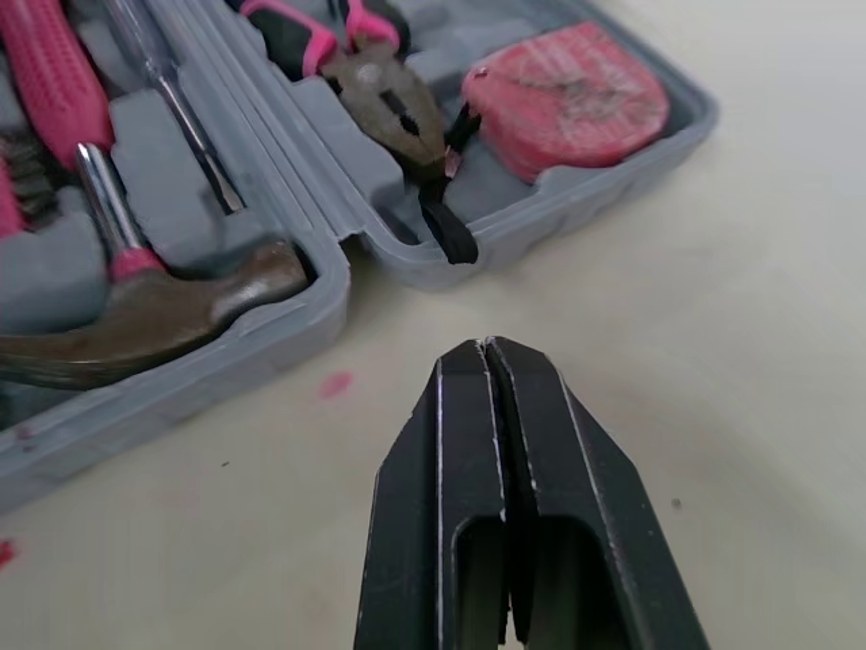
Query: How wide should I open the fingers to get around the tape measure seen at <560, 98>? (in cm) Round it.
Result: 6 centimeters
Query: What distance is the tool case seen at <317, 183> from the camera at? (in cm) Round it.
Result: 15 centimeters
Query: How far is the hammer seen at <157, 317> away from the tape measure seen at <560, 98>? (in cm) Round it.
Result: 13 centimeters
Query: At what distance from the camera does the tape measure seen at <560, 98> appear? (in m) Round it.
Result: 0.17 meters
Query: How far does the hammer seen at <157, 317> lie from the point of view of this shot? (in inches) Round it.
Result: 5 inches
